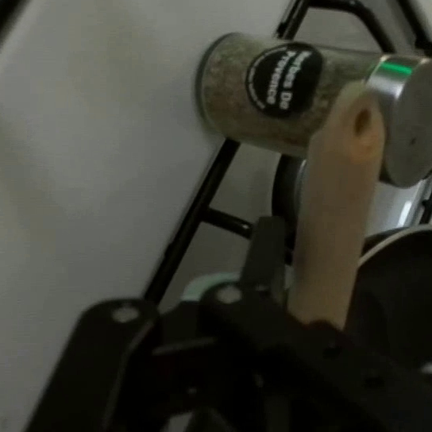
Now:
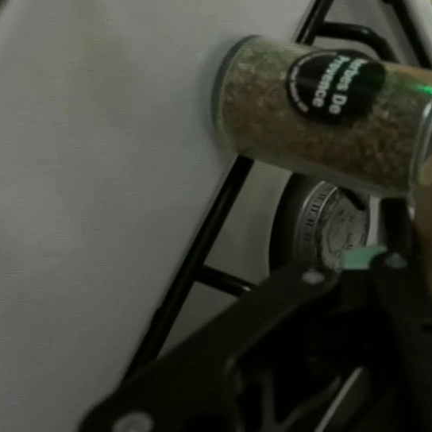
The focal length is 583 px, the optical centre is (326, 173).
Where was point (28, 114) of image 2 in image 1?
[61, 74]
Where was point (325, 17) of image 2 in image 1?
out of view
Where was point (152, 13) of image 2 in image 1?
out of view
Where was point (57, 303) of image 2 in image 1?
[87, 230]
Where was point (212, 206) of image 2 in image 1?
[217, 157]
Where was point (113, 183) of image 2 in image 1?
[131, 133]
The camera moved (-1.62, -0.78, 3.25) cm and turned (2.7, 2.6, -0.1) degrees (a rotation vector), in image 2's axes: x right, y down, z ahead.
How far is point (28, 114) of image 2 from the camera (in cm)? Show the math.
Match in image 1: (61, 74)
Lens distortion: small
With the camera's turn undone = (61, 74) rotated by (-2.7, -2.6, 0.1) degrees = (31, 100)
Parallax in y = 100 − 114 = -14 px
Pixels from centre = 100 − 173 = -73 px
Depth = (focal length × move down − pixels from centre × move ahead) / parallax = (583 × (-0.78) − (-73) × 3.25) / (-14) = (-454.74 − (-237.25)) / (-14) = -217.49 / (-14) = 15.5 cm
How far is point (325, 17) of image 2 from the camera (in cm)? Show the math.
Match in image 1: out of view, so can't triangulate
Depth by eye ≈ 25.4 cm
